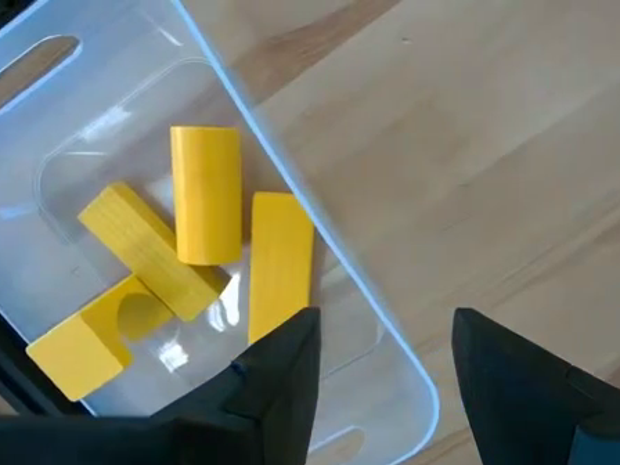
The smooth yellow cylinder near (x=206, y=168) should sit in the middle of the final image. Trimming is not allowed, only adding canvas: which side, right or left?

left

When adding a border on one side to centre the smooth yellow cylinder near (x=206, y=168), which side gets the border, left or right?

left

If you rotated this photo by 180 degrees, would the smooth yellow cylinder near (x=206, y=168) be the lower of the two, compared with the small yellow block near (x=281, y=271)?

yes

